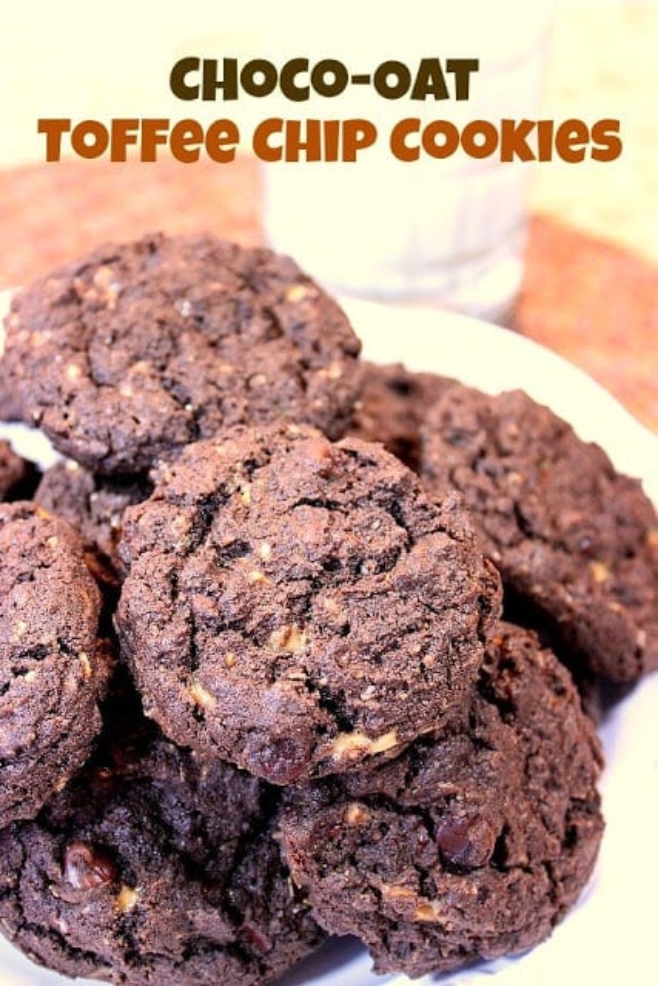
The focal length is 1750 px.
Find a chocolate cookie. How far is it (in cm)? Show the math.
Position in the image: (299, 601)
Opposite edges: (124, 558), (481, 641)
Size in the image = sqrt((481 - 124)**2 + (641 - 558)**2) = 367 px
True size ~ 6.7 cm
Distance = focal length * true size / size in the image = 1750 * 6.7 / 367 = 31.9 cm
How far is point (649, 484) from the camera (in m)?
0.41
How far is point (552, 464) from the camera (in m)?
0.39
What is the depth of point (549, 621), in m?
0.37
